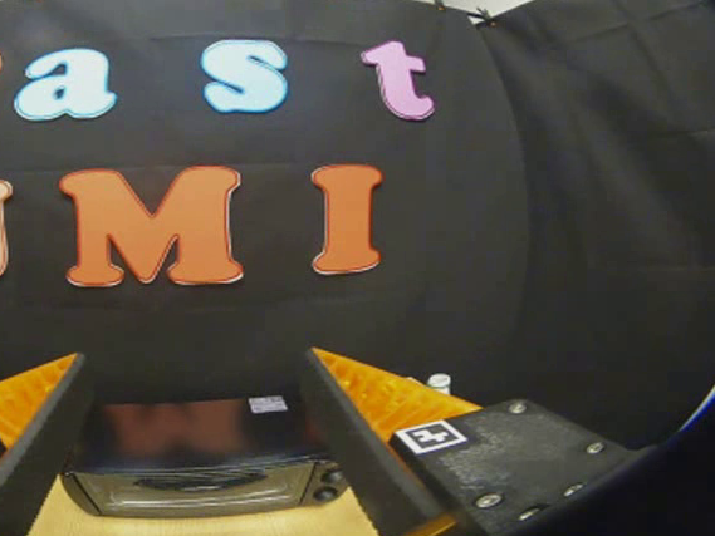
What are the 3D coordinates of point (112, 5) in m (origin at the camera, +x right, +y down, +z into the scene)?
(-0.467, -0.653, 0.590)

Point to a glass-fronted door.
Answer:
[205, 467]

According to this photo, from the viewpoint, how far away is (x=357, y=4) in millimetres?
862

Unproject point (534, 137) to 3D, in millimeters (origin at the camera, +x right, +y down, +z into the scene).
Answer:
(534, -374, 1035)

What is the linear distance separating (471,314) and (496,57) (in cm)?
83.1

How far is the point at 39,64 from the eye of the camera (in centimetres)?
54.5

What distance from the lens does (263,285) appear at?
82.5 centimetres

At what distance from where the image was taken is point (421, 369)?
1.046 meters

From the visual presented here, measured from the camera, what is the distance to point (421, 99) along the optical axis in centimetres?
94.4

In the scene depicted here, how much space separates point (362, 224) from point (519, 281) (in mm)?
553

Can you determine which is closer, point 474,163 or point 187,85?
point 187,85

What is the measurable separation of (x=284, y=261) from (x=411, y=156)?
0.418 metres

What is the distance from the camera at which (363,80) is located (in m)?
0.880

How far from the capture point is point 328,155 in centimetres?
85.2

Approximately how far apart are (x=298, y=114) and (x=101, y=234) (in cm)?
50.0

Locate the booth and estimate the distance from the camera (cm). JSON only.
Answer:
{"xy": [510, 250], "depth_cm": 110.7}

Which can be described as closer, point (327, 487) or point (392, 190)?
point (327, 487)

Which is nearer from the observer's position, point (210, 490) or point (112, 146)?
point (210, 490)

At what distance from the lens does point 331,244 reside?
2.874 ft
